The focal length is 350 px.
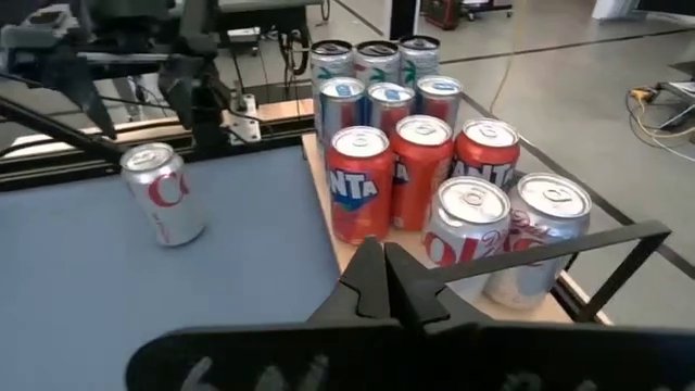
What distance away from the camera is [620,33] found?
12.726ft

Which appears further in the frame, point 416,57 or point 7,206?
point 7,206

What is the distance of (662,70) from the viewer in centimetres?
305.3

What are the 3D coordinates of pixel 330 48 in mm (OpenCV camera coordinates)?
(-24, -181, 427)

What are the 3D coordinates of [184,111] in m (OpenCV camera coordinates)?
(-0.197, -0.101, 0.415)

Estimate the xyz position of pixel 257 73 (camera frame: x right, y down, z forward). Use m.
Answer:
(-0.737, -0.986, 2.802)

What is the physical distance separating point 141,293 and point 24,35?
27.3cm

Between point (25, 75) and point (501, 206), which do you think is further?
point (25, 75)

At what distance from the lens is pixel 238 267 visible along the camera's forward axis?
0.428 m

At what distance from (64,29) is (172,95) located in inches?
4.45

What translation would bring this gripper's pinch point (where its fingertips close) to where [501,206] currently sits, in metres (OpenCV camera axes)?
(0.106, -0.011, 0.161)

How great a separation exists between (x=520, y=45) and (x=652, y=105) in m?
1.431

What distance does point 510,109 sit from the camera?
98.17 inches

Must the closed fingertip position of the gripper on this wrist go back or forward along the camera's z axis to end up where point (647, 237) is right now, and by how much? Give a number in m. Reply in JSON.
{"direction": "forward", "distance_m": 0.132}

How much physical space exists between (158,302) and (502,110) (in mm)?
2563

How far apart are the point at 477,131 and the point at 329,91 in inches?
6.60

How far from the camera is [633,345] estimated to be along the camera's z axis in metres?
0.036

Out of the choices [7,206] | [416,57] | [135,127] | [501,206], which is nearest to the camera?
[501,206]

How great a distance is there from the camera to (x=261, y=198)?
0.527 metres

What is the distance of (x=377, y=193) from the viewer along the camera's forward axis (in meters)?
0.344

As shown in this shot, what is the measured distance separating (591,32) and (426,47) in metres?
4.644

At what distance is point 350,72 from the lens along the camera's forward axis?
0.440 meters

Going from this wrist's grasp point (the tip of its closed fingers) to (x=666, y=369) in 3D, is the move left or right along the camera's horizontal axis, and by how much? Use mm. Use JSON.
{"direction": "right", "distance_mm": 23}

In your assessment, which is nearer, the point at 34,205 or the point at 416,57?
the point at 416,57

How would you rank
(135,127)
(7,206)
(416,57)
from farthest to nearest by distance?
1. (135,127)
2. (7,206)
3. (416,57)

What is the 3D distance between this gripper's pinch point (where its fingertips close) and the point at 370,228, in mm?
264

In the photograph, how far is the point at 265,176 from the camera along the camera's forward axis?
1.870ft
